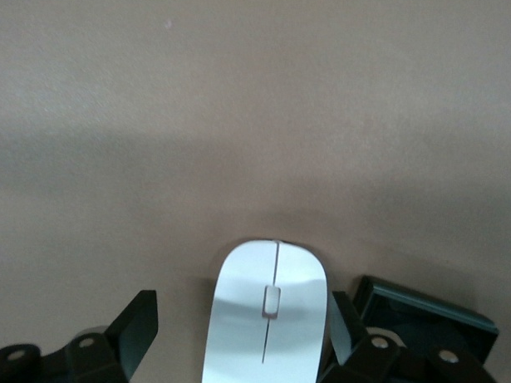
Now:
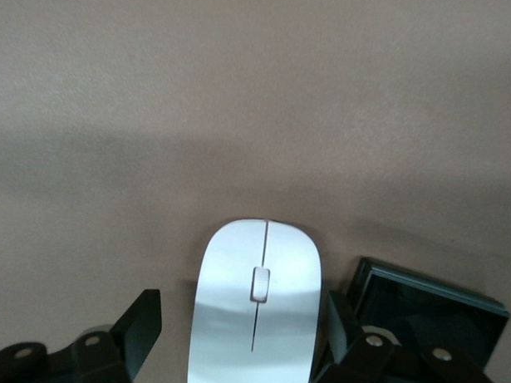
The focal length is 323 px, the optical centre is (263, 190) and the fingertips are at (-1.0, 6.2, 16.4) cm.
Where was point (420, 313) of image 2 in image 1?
[417, 330]
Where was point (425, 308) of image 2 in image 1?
[421, 326]
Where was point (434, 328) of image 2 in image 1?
[431, 343]
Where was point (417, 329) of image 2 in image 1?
[416, 344]
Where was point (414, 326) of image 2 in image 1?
[413, 342]
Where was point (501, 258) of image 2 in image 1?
[492, 278]
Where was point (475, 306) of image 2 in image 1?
[467, 323]
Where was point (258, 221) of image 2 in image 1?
[270, 242]
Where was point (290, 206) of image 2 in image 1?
[298, 224]
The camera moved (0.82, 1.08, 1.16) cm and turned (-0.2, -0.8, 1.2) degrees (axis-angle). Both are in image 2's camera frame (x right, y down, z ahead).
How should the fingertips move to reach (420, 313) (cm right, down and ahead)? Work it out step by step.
Match in image 1: (417, 330)
Lens distortion: small
Without the rotation = (417, 330) rotated by (0.2, 0.8, -1.2) degrees = (425, 326)
Shift in y = 326 − 313 = 13 px
Pixels from centre = 326 − 190 = 136 px
Depth = (focal length × move down − pixels from centre × move ahead) ÷ shift = (323 × 1.08 − 136 × 1.16) ÷ 13 = (348.84 − 157.76) ÷ 13 = 191.08 ÷ 13 = 14.7 cm
Right of the camera = (x − centre x) × depth ÷ focal length = (420 − 263) × 14.7 ÷ 323 = 7.1 cm
Down from the camera = (y − centre y) × depth ÷ focal length = (313 − 190) × 14.7 ÷ 323 = 5.6 cm
From the fingertips = (right, down, depth) − fingertips = (7.1, 5.6, 14.7) − (-1.0, 6.2, 16.4) = (8.1, -0.6, -1.7) cm
Between the fingers? no
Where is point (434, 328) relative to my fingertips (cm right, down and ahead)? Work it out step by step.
Match in image 1: (431, 343)
Lens distortion: small
Without the rotation = (431, 343) rotated by (0.2, 0.8, -1.2) degrees = (440, 339)
Shift in y = 339 − 328 = 11 px
Pixels from centre = 339 − 190 = 149 px
Depth = (focal length × move down − pixels from centre × move ahead) ÷ shift = (323 × 1.08 − 149 × 1.16) ÷ 11 = (348.84 − 172.84) ÷ 11 = 176 ÷ 11 = 16.0 cm
Right of the camera = (x − centre x) × depth ÷ focal length = (434 − 263) × 16.0 ÷ 323 = 8.5 cm
Down from the camera = (y − centre y) × depth ÷ focal length = (328 − 190) × 16.0 ÷ 323 = 6.8 cm
From the fingertips = (right, down, depth) − fingertips = (8.5, 6.8, 16.0) − (-1.0, 6.2, 16.4) = (9.5, 0.6, -0.4) cm
Between the fingers? no
